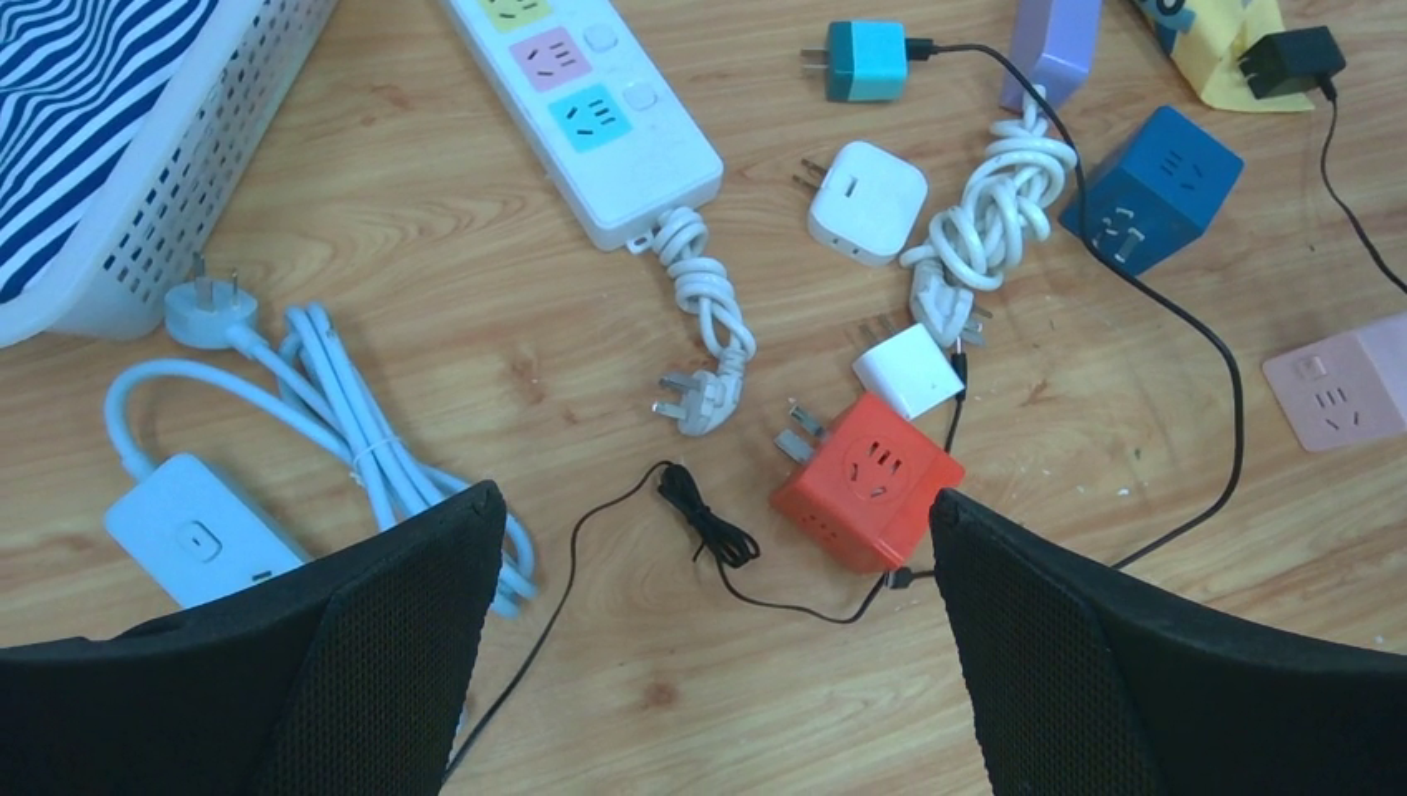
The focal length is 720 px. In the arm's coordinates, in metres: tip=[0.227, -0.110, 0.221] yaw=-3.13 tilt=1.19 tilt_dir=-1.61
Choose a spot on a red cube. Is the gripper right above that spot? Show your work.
Red cube: pixel (863, 478)
Spot straight below the gripper: (659, 573)
Error right in the picture ~ 0.084 m
Error up in the picture ~ 0.039 m
Picture right, in the arm's axes = (cos(yaw), sin(yaw)) = (cos(-3.13), sin(-3.13)) = (-1.000, -0.012)
Picture up, in the arm's axes = (-sin(yaw), cos(yaw)) = (0.012, -1.000)
Move = error right * picture right + error up * picture up = 0.084 * (-1.000, -0.012) + 0.039 * (0.012, -1.000) = (-0.084, -0.040) m
New position = tip + move = (0.227, -0.110) + (-0.084, -0.040) = (0.143, -0.150) m
Distance to move = sqrt((-0.084)**2 + (-0.040)**2) = 0.093 m
Lined up (within 0.02 m)? 0.093 >= 0.02, so no
